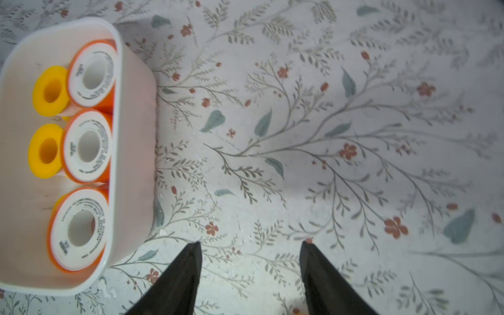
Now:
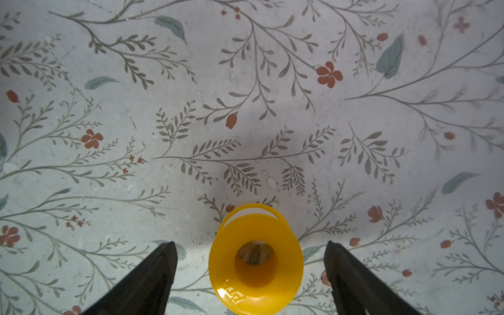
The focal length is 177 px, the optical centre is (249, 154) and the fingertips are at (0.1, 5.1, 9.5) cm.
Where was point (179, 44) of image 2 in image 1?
[279, 178]
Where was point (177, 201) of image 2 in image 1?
[257, 291]
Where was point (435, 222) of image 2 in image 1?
out of view
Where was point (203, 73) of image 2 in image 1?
[292, 202]
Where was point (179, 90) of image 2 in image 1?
[273, 210]
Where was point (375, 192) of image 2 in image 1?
out of view
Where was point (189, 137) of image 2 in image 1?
[275, 246]
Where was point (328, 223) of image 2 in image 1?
out of view
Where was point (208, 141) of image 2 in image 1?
[287, 253]
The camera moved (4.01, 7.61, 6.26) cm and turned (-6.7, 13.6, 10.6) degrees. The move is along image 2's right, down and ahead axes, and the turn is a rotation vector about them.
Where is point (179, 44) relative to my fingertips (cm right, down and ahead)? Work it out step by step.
Match in image 1: (279, 178)
Lens distortion: small
Corrected for the turn = (279, 178) rotated by (6.7, -13.6, -10.6) degrees = (239, 155)
Shift in y = 155 - 44 = 111 px
Pixels from centre = 155 - 154 = 1 px
Depth = (focal length * move down - pixels from centre * move ahead) / shift = (177 * 7.61 - 1 * 6.26) / 111 = (1346.97 - 6.26) / 111 = 1340.71 / 111 = 12.1 cm
Right of the camera ~ -4.8 cm
Down from the camera ~ -7.0 cm
From the fingertips = (right, down, depth) - fingertips = (-4.8, -7.0, 12.1) - (0.1, 5.1, 9.5) = (-4.9, -12.1, 2.6) cm
If I closed now, would that point be between the fingertips? no
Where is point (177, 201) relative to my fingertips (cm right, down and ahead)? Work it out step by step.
Match in image 1: (257, 291)
Lens distortion: small
Corrected for the turn = (257, 291) rotated by (6.7, -13.6, -10.6) degrees = (237, 261)
Shift in x = 237 - 177 = 60 px
Pixels from centre = 237 - 249 = -12 px
Depth = (focal length * move right - pixels from centre * move ahead) / shift = (177 * 4.01 - (-12) * 6.26) / 60 = (709.77 - (-75.12)) / 60 = 784.89 / 60 = 13.1 cm
Right of the camera ~ -5.4 cm
Down from the camera ~ 3.3 cm
From the fingertips = (right, down, depth) - fingertips = (-5.4, 3.3, 13.1) - (0.1, 5.1, 9.5) = (-5.5, -1.8, 3.6) cm
If I closed now, would that point be between the fingertips? no
